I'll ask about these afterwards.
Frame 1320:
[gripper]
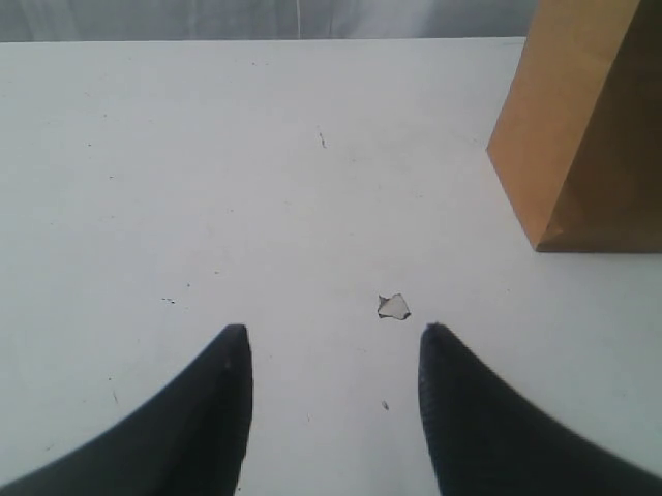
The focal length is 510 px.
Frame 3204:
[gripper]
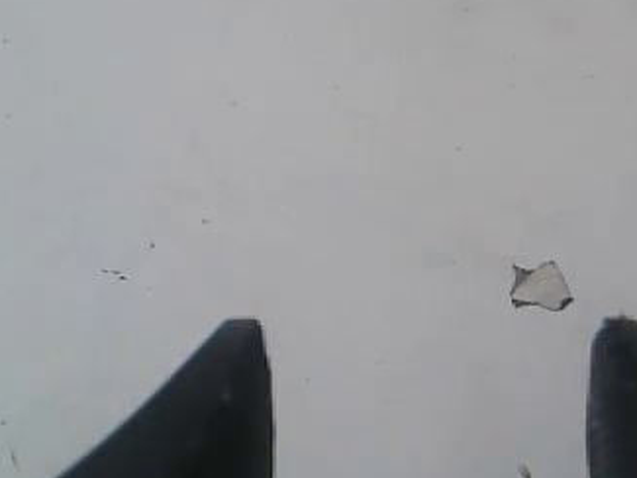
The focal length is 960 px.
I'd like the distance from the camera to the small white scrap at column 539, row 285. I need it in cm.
33.9 centimeters
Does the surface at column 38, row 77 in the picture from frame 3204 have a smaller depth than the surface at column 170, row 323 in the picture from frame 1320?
No
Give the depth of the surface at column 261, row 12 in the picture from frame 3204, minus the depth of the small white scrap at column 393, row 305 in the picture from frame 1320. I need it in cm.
12.8 centimeters
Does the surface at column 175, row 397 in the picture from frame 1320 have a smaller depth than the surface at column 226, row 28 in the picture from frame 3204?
Yes
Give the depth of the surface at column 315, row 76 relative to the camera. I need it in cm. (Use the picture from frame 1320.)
62.4 centimeters
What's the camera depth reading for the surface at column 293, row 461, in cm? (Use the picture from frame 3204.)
29.3 centimeters
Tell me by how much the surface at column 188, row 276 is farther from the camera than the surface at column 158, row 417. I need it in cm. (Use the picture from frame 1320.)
27.7 centimeters
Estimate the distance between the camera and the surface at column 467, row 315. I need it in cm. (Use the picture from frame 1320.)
33.6 centimeters
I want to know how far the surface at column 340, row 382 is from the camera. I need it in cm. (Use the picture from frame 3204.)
31.2 centimeters
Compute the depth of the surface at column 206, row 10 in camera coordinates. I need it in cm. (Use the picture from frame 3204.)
47.0 centimeters
